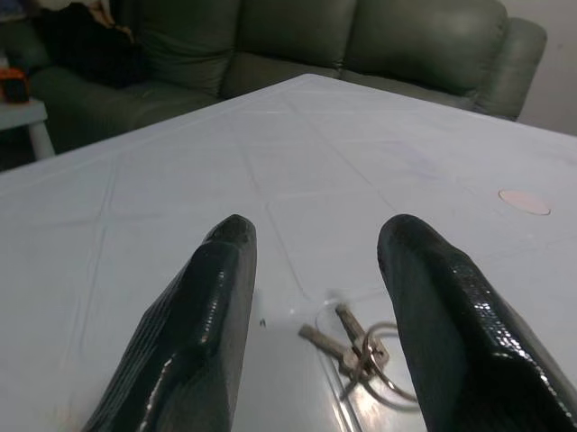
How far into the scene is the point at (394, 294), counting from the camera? 9.5 cm.
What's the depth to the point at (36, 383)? 15.3 cm.
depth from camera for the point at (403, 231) 9.2 cm.
